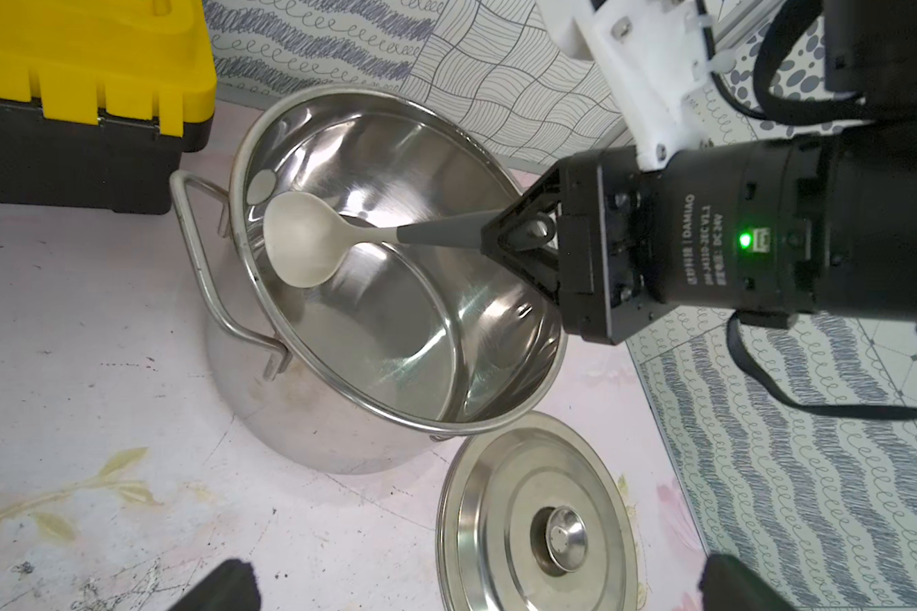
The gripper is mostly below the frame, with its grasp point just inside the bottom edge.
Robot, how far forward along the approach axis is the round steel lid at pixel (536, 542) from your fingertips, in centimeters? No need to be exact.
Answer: Around 26 cm.
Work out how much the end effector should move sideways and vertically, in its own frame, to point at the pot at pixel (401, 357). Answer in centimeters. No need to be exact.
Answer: 8 cm left, then 16 cm down.
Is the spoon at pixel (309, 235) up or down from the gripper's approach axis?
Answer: Down.
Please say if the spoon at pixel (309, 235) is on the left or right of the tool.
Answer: Left.
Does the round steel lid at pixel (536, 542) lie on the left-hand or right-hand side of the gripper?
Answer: Right.
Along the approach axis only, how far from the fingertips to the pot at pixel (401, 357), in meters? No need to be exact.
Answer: Around 0.35 m.
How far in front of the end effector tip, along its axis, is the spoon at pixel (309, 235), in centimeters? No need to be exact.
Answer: Around 32 cm.
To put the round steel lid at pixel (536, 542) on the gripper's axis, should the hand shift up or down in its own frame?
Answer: Down.
